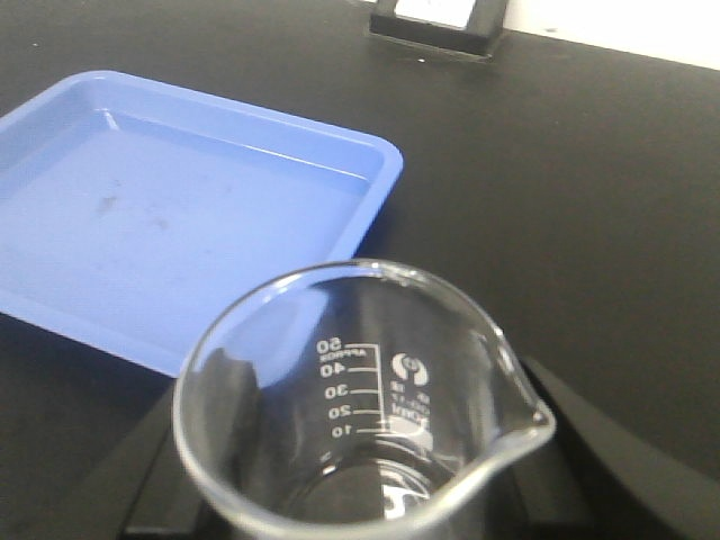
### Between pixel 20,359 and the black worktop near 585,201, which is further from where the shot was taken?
The black worktop near 585,201

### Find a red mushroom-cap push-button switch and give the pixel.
No red mushroom-cap push-button switch in view

